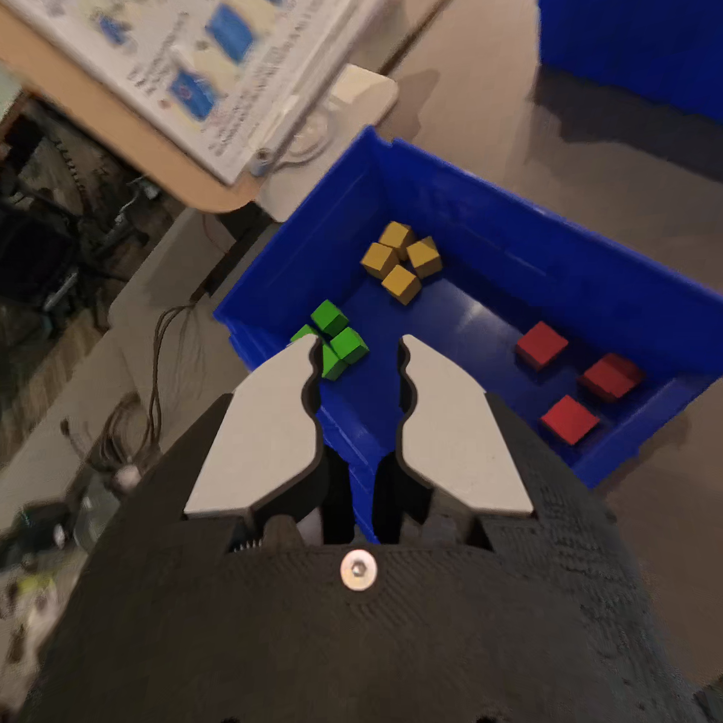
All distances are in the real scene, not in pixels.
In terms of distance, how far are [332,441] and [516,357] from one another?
0.170 metres

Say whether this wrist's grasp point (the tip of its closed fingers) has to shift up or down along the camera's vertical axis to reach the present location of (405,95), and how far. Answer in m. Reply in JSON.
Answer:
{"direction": "up", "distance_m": 0.320}

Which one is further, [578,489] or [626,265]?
[626,265]

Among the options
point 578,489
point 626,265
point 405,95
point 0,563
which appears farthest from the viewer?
point 0,563

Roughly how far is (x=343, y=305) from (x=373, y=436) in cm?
14.7

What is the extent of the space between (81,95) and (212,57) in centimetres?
10.8

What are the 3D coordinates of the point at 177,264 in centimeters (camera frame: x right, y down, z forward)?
(-29.8, -15.7, 49.1)

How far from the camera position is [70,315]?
210.5 centimetres

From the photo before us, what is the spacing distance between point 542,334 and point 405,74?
381mm

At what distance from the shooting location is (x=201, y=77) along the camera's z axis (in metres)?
0.260

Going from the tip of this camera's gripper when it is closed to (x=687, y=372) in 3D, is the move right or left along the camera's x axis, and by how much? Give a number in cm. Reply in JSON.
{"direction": "right", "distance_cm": 19.2}

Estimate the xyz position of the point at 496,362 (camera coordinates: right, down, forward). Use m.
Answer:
(0.117, 0.001, 0.264)

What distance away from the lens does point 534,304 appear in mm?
254

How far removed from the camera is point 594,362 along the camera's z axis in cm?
23.5

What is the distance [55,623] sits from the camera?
0.477m

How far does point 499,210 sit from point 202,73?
276mm

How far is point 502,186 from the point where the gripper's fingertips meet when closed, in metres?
0.265

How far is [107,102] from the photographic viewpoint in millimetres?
246

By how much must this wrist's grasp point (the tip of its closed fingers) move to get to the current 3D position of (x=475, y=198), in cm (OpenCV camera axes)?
(8.0, -10.5, 7.0)

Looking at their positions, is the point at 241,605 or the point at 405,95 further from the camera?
the point at 405,95

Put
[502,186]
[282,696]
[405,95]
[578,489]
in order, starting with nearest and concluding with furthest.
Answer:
[282,696], [578,489], [502,186], [405,95]

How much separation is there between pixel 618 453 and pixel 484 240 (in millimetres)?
172

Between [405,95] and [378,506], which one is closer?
[378,506]

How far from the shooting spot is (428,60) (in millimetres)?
371

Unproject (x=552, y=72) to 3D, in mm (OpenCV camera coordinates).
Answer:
(191, -288, 303)

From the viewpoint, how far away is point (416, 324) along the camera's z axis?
303mm

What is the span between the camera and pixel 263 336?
310 millimetres
